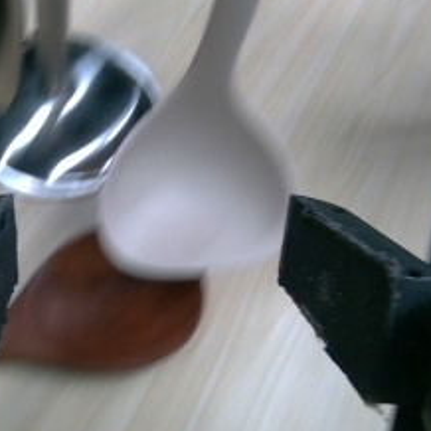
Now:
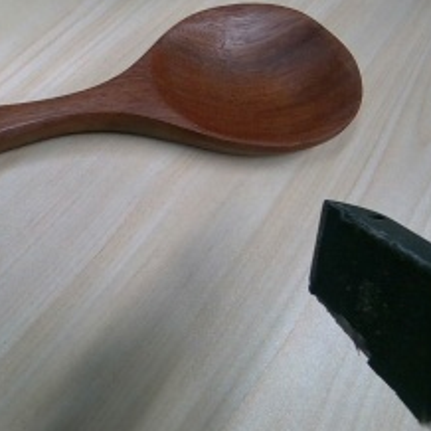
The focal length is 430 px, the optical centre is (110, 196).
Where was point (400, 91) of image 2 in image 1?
[248, 277]
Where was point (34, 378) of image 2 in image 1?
out of view
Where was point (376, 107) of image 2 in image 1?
[227, 297]
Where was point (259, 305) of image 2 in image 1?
out of view
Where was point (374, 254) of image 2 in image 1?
on the gripper
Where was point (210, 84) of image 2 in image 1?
[79, 309]
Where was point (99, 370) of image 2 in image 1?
out of view
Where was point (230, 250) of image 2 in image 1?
out of view
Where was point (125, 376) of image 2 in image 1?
out of view
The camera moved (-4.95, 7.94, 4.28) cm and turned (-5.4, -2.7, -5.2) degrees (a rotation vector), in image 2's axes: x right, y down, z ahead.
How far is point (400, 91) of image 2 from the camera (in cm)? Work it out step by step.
In image 1: (248, 277)
Lens distortion: small
Corrected for the turn = (248, 277) rotated by (5.4, 2.7, 5.2) degrees = (262, 250)
Shift in y = 250 - 91 = 159 px
Pixels from centre = 250 - 196 = 54 px
Depth = (focal length × move down - pixels from centre × move ahead) / shift = (430 × 7.94 - 54 × 4.28) / 159 = (3414.2 - 231.12) / 159 = 3183.08 / 159 = 20.0 cm
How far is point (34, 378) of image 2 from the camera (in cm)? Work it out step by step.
In image 1: out of view, so can't triangulate
Depth by eye ≈ 12.5 cm
